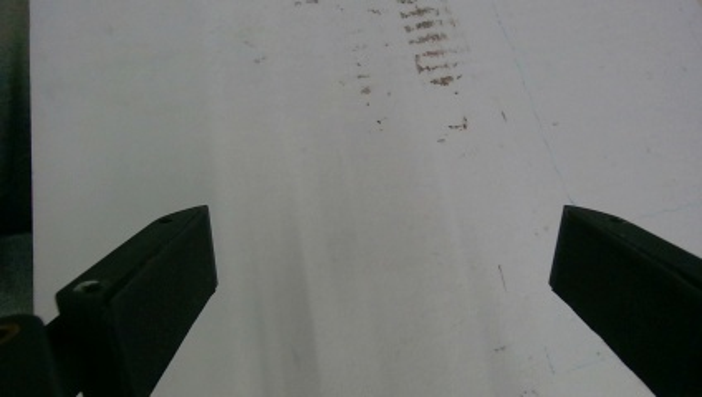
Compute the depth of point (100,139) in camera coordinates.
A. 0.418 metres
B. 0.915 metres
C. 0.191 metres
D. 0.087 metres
C
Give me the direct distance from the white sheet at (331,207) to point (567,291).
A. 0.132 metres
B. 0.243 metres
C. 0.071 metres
A
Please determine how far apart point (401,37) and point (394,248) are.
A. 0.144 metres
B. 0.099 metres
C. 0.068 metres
A
